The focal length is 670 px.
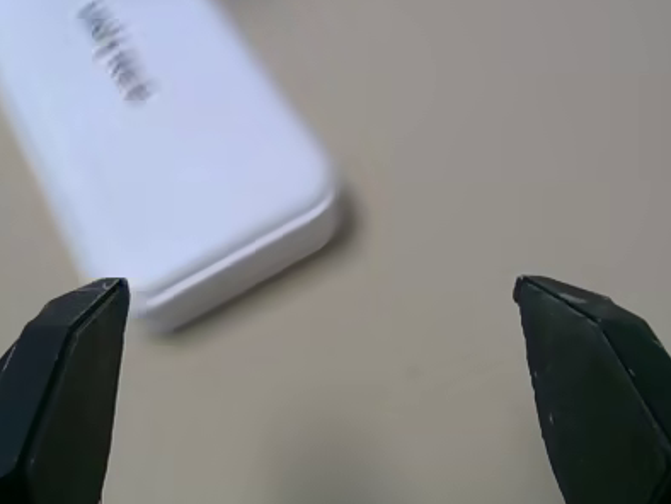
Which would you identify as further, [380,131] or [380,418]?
[380,131]

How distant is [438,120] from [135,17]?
120 mm

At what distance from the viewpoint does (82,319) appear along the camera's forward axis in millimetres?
97

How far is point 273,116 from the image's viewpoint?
0.749 feet

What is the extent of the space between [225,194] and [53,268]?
6.8 centimetres

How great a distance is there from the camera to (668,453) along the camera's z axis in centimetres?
8.0

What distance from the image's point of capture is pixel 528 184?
0.24 m

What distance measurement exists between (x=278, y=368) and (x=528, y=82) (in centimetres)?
14.0

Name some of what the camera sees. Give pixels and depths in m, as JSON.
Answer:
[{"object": "case", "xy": [145, 109], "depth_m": 0.229}]

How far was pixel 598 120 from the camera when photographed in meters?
0.25

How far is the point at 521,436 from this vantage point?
200 millimetres

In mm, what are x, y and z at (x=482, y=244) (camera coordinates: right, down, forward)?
(48, -2, 227)

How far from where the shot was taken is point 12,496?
7.1cm

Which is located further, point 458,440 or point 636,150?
point 636,150

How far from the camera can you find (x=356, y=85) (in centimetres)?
25.5

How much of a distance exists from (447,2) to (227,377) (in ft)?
0.56

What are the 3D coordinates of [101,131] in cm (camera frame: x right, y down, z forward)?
(-8.1, -4.2, 22.6)
